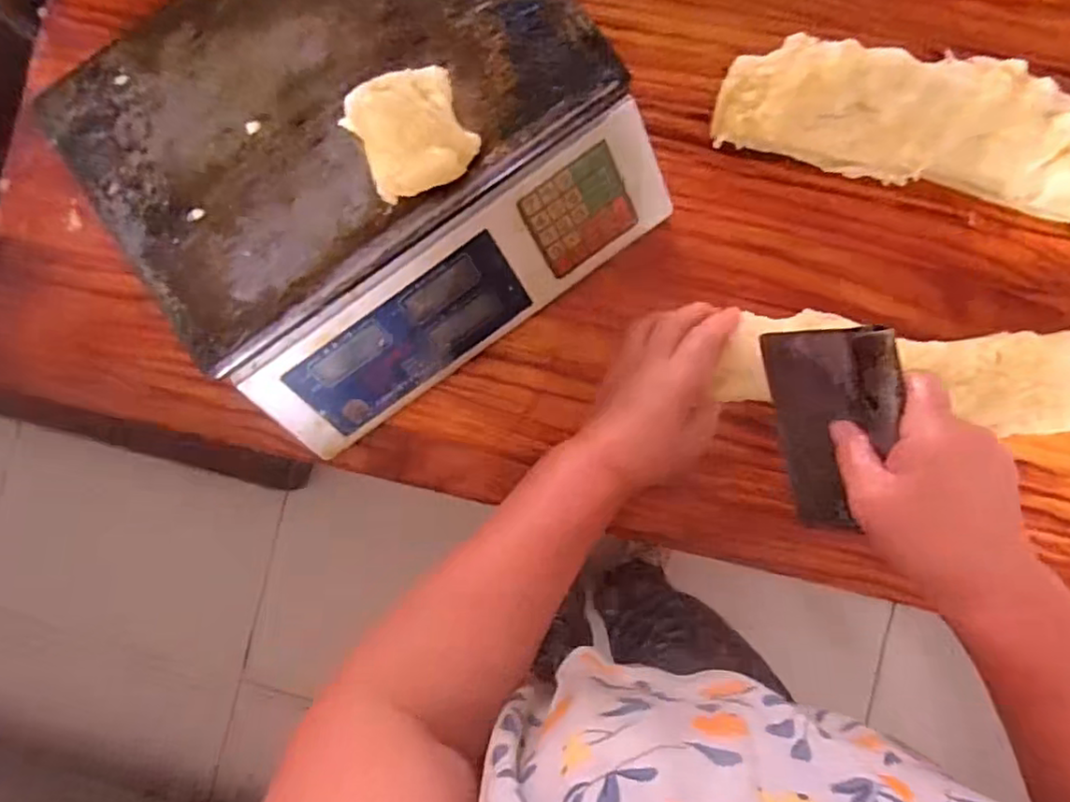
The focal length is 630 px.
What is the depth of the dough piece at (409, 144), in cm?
39.0
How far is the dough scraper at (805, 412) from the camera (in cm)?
38.7
